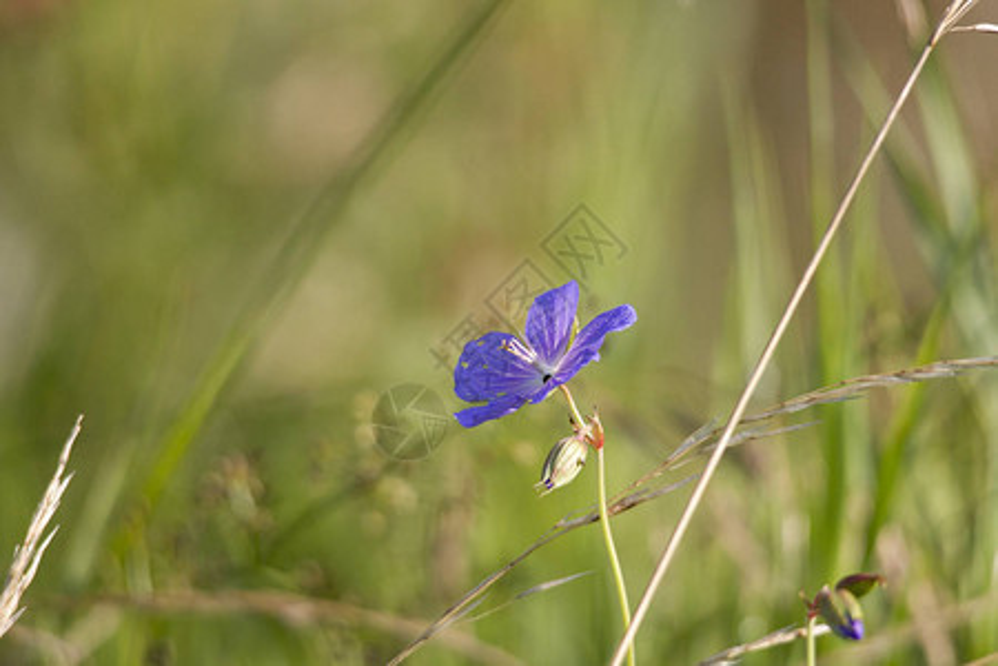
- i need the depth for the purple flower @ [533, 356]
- 13.0 inches.
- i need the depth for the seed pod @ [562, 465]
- 12.4 inches.
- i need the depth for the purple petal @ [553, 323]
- 12.8 inches.
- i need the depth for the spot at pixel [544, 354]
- 13.0 inches.
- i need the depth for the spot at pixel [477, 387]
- 12.8 inches.
